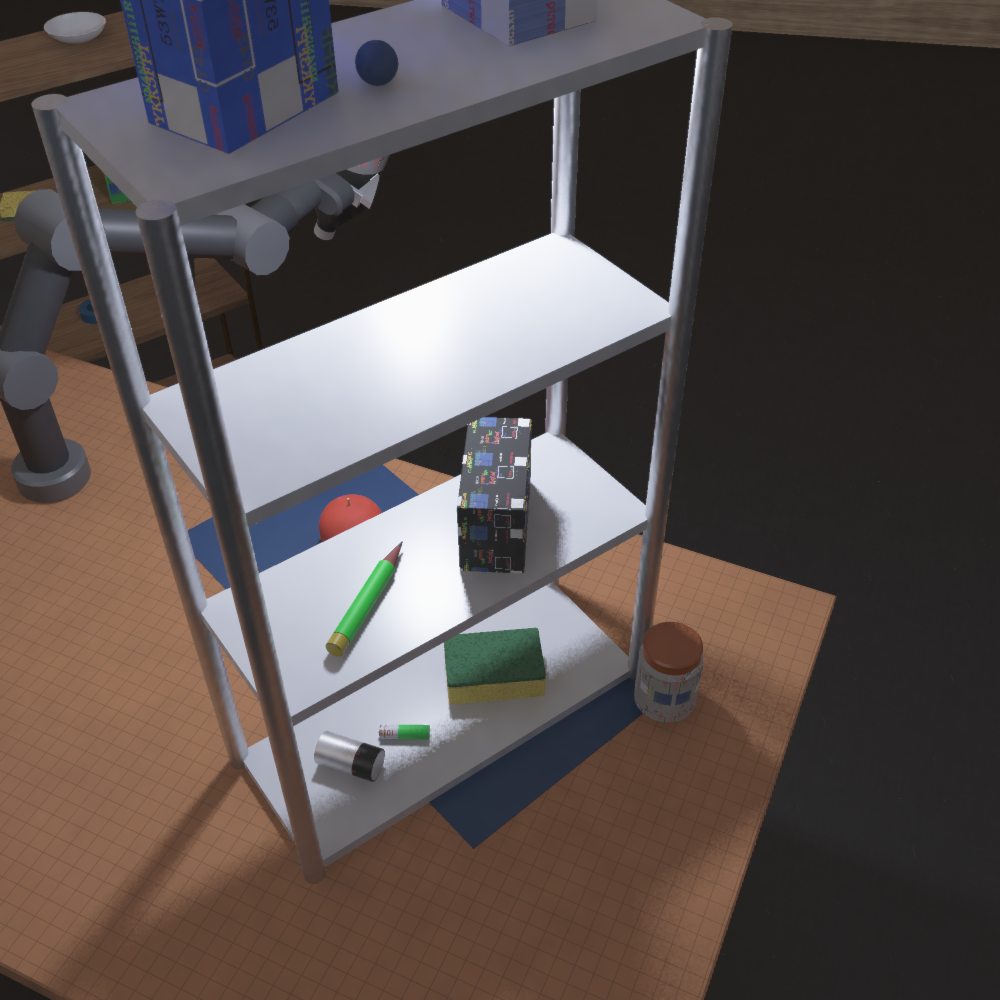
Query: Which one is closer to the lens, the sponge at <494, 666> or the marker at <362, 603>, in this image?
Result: the marker
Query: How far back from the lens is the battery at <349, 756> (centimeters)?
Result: 112.0 cm
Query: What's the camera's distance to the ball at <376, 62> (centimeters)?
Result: 67.9 cm
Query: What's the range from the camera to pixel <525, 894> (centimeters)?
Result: 106.5 cm
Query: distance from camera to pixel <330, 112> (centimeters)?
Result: 67.3 cm
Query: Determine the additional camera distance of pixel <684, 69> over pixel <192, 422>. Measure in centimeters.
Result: 302.2 cm
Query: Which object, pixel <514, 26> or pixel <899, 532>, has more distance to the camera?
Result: pixel <899, 532>
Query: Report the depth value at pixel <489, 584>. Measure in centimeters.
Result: 101.6 cm
